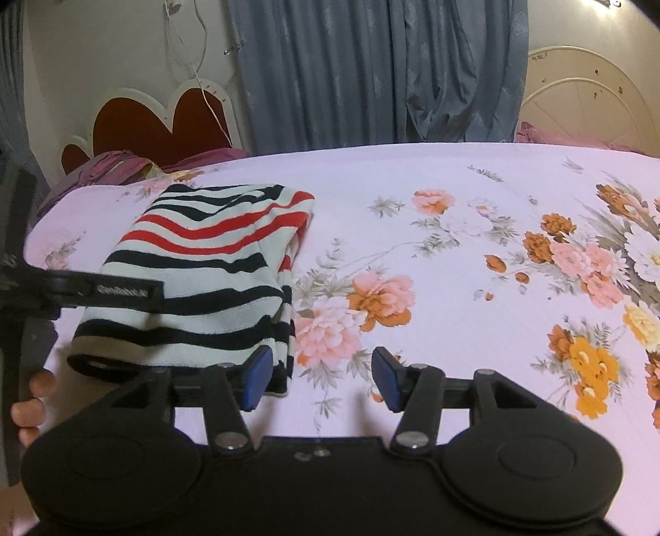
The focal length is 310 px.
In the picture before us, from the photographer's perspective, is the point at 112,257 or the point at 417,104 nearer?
the point at 112,257

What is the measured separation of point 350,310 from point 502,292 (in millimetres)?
132

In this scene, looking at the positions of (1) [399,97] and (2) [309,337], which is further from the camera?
(1) [399,97]

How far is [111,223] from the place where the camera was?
409 mm

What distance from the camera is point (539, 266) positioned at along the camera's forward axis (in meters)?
0.24

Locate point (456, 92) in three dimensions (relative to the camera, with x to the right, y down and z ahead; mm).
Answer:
(614, -885, 1145)

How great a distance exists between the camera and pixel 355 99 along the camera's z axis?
51.53 inches

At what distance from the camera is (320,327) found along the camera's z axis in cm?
22.4

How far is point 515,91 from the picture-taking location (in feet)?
3.45

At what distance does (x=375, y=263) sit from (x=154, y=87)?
1753mm

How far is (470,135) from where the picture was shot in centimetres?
127.5

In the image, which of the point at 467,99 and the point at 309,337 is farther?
the point at 467,99

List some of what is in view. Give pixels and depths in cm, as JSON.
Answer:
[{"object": "flowered bedsheet", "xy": [453, 256], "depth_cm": 26.8}]

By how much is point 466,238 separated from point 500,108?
53.66 inches

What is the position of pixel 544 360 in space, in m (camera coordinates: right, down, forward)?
(0.160, 0.058, 0.177)

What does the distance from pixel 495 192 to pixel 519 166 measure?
120mm

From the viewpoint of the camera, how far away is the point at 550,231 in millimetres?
280

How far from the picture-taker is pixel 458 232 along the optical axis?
29.4 centimetres
